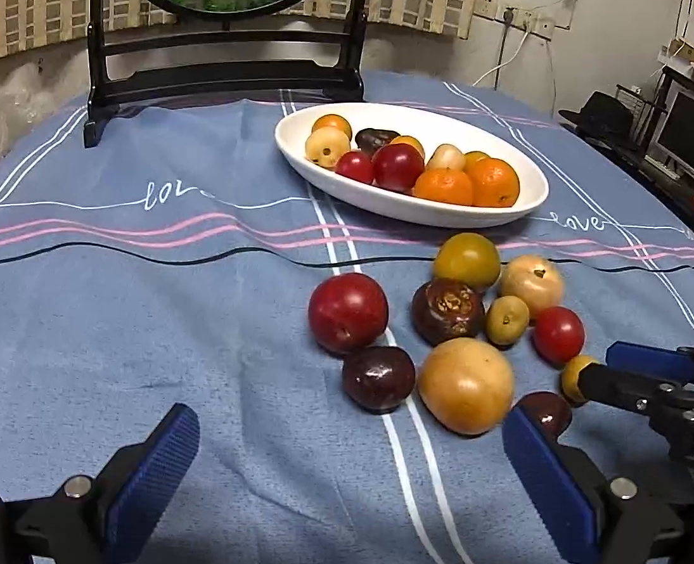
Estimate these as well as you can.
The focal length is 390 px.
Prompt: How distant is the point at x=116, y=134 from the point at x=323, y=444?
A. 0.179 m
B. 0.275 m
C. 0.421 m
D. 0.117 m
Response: C

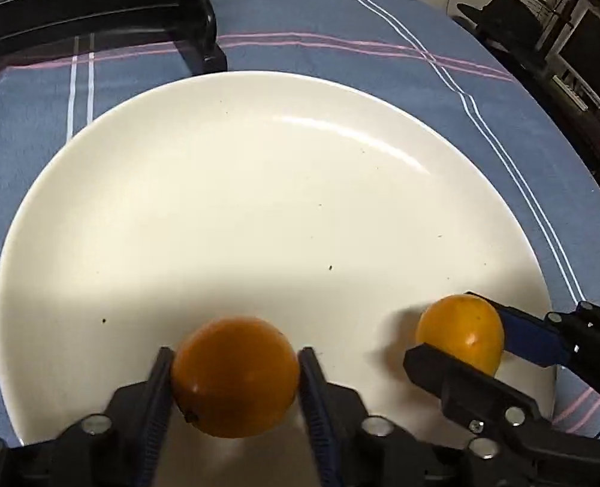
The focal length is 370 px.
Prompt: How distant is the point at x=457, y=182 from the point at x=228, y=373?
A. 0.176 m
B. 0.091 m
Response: A

